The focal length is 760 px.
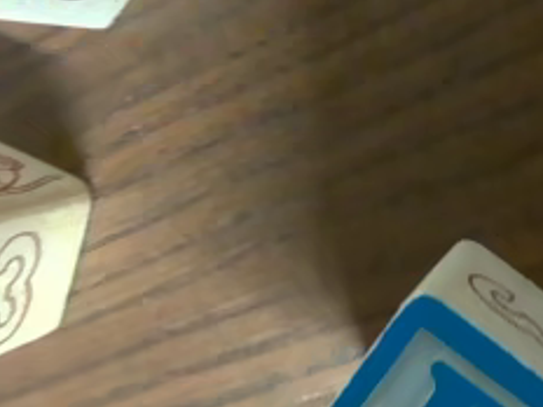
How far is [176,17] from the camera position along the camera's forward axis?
13.0cm

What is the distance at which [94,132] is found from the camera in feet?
0.46

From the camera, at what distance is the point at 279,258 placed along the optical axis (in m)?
0.13

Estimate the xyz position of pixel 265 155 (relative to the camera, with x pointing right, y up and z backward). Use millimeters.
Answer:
(0, 8, -127)

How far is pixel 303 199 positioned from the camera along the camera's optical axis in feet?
0.41

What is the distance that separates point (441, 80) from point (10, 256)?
72mm

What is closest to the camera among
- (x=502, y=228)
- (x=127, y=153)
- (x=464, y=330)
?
(x=464, y=330)

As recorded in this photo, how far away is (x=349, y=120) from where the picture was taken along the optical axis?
120 millimetres

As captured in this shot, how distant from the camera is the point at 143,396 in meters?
0.14

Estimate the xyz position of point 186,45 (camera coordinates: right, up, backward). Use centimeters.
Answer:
(-1.3, 2.6, -13.0)

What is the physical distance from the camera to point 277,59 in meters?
0.12

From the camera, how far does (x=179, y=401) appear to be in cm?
14.1

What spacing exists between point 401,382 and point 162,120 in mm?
66

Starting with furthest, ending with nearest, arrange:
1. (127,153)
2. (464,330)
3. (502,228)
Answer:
(127,153), (502,228), (464,330)

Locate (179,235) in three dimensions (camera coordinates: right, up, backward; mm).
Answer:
(-15, -5, -136)

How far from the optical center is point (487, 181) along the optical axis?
112 mm

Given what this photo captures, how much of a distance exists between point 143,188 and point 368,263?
42mm

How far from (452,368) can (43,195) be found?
2.98 inches

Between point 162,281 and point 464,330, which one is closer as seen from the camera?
point 464,330

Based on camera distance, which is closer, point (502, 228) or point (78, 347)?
point (502, 228)

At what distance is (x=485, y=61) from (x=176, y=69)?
0.05 m

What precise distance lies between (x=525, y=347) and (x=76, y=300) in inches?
3.46

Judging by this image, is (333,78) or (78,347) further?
(78,347)
